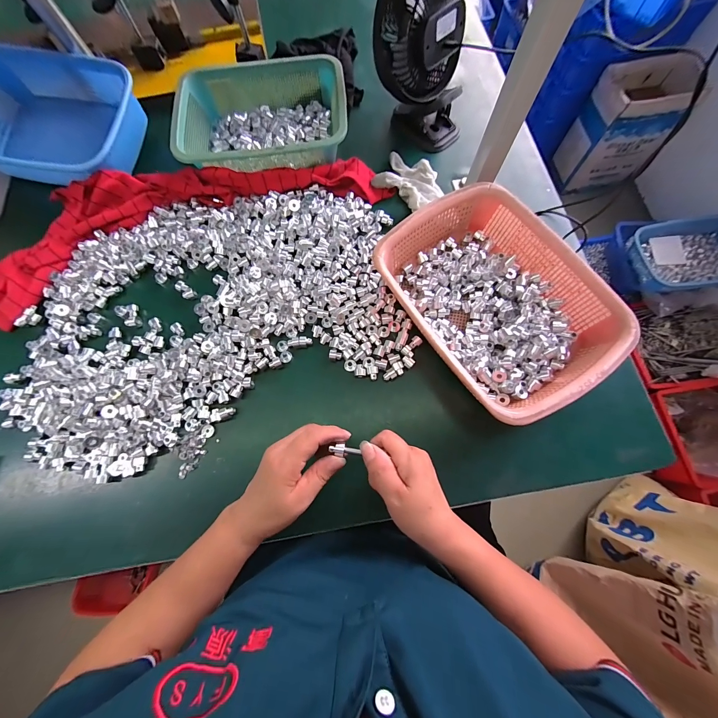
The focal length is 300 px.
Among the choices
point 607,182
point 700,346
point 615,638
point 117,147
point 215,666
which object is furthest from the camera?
point 607,182

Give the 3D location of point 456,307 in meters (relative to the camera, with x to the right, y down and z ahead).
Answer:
(0.138, -0.073, 0.427)

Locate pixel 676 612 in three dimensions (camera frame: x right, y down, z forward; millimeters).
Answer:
(580, 463, 551)

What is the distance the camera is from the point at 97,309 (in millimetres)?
460

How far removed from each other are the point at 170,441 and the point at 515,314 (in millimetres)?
491

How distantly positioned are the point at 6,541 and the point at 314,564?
0.408 m

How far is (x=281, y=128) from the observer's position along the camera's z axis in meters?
0.518

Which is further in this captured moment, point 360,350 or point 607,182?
point 607,182

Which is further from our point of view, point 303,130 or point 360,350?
point 303,130

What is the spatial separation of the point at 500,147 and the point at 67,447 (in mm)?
686

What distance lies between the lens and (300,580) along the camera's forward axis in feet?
0.845

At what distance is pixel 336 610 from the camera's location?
22.5 cm

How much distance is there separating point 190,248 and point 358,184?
11.36 inches

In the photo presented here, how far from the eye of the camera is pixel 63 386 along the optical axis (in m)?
0.409

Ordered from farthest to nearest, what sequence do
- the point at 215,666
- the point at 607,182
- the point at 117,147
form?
1. the point at 607,182
2. the point at 117,147
3. the point at 215,666

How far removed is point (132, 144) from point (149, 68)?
0.191 metres

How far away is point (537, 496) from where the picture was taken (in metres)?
1.296

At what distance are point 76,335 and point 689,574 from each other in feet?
4.055

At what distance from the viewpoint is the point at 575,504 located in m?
1.167

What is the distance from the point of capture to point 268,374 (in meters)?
0.430

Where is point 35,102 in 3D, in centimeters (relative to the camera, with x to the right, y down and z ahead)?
(-59.7, -47.3, 55.6)

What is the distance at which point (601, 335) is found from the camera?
37.9cm
